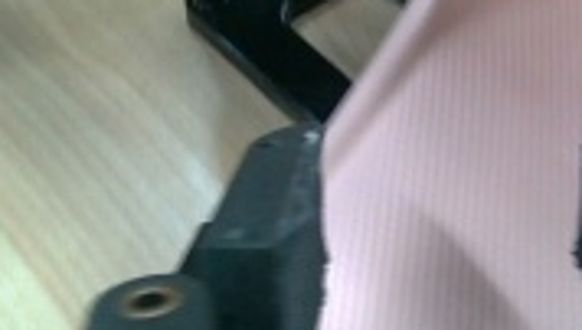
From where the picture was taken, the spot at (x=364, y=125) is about 16.9 centimeters away.
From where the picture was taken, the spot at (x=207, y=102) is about 31.9 centimeters away.
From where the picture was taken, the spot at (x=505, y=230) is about 15.3 centimeters away.
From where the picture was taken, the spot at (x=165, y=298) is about 7.0 centimeters away.
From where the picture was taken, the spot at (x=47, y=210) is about 29.3 centimeters away.
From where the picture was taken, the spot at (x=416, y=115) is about 16.7 centimeters away.
